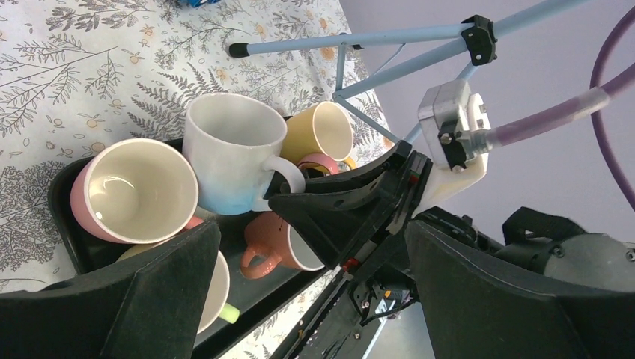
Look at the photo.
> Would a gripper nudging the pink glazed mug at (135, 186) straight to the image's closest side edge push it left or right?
Left.
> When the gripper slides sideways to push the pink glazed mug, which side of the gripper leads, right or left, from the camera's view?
Left.
